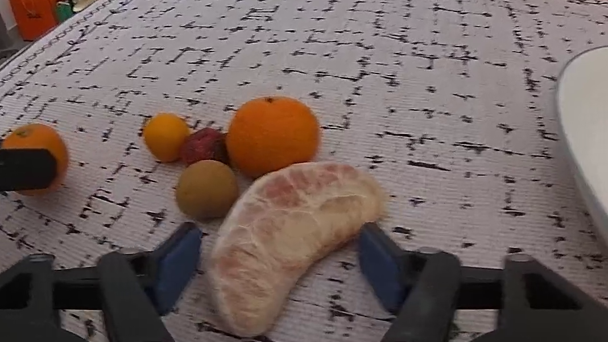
[request] Which side of the photo is the brown longan not on, right or left?
[reply] right
[request] In a per-half count of items, which half's total, left or right, does the red lychee add to?
[reply] left
[request] Sliding the brown longan straight sideways out of the frame, which way is the shorter trip, left or right?
[reply] left
